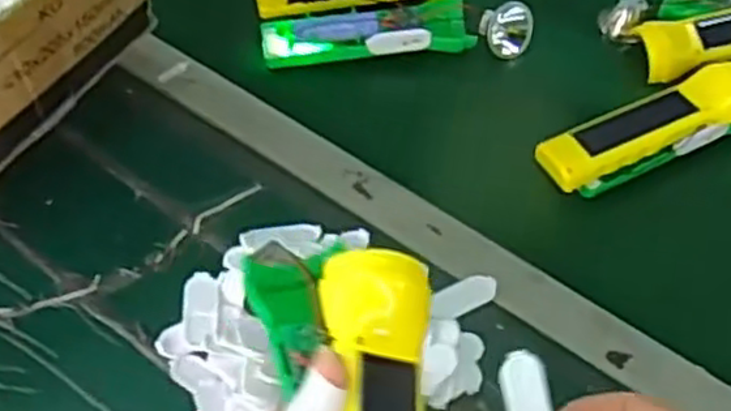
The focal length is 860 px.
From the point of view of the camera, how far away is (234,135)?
618 mm

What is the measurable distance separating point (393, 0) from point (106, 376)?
0.393m

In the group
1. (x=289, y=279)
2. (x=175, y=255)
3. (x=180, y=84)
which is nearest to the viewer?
(x=289, y=279)

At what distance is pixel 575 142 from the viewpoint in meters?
0.603

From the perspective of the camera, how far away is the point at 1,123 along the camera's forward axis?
463mm

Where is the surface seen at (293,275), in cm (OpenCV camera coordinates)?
(-3.3, 3.3, 40.1)

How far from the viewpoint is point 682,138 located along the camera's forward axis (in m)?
0.615

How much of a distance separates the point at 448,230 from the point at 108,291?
8.71 inches

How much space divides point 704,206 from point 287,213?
33.4 cm

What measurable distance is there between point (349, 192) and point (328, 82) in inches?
5.18

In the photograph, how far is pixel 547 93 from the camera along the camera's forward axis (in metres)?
0.708

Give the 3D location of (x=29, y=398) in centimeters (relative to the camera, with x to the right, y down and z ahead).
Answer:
(-19.0, 11.0, 49.6)

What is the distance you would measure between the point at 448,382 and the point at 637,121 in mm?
255

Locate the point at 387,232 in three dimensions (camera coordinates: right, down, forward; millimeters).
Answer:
(14, 18, 569)

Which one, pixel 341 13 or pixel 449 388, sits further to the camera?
pixel 341 13

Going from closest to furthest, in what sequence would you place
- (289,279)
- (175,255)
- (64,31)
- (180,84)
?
(289,279)
(64,31)
(175,255)
(180,84)

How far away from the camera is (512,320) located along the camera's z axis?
540 mm

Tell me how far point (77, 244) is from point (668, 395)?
38.0cm

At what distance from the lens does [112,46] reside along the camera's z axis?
1.726 ft

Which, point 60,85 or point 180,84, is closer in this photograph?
point 60,85

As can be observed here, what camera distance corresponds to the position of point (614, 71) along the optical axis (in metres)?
0.735

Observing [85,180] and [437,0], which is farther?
[437,0]

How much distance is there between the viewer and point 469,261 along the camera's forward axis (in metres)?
0.563
